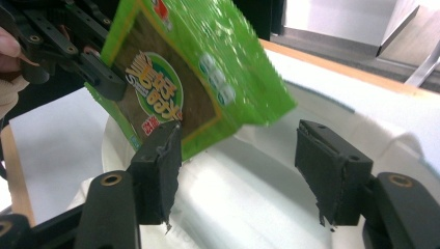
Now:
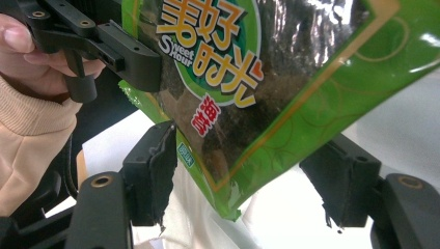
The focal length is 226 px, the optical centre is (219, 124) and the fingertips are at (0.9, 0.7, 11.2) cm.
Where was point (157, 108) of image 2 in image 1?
[117, 110]
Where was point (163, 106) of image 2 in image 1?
[123, 110]
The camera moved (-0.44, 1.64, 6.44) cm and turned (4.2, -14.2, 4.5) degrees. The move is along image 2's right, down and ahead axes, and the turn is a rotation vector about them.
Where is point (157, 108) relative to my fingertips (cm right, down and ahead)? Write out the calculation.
Match in image 1: (117, 110)
Lens distortion: small
Without the rotation = (117, 110) rotated by (-4.2, 14.2, -4.5) degrees = (179, 132)
Disparity in y = 132 - 108 = 24 px
Pixels from centre = 132 - 124 = 8 px
Depth = (focal length * move down - pixels from centre * move ahead) / disparity = (226 * 1.64 - 8 * 6.44) / 24 = (370.64 - 51.52) / 24 = 319.12 / 24 = 13.3 cm
Right of the camera = (x - centre x) * depth / focal length = (157 - 219) * 13.3 / 226 = -3.6 cm
Down from the camera = (y - centre y) * depth / focal length = (108 - 124) * 13.3 / 226 = -0.9 cm
Offset = (right, down, depth) - fingertips = (-3.6, -0.9, 13.3) - (0.9, 0.7, 11.2) = (-4.5, -1.6, 2.1) cm
Would the fingertips close on that exact spot? no
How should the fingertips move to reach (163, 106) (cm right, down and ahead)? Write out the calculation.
Match in image 1: (123, 110)
Lens distortion: small
Without the rotation = (123, 110) rotated by (-4.2, 14.2, -4.5) degrees = (184, 132)
Disparity in y = 132 - 106 = 26 px
Pixels from centre = 132 - 124 = 8 px
Depth = (focal length * move down - pixels from centre * move ahead) / disparity = (226 * 1.64 - 8 * 6.44) / 26 = (370.64 - 51.52) / 26 = 319.12 / 26 = 12.3 cm
Right of the camera = (x - centre x) * depth / focal length = (163 - 219) * 12.3 / 226 = -3.0 cm
Down from the camera = (y - centre y) * depth / focal length = (106 - 124) * 12.3 / 226 = -1.0 cm
Offset = (right, down, depth) - fingertips = (-3.0, -1.0, 12.3) - (0.9, 0.7, 11.2) = (-3.9, -1.7, 1.1) cm
Would the fingertips close on that exact spot? no
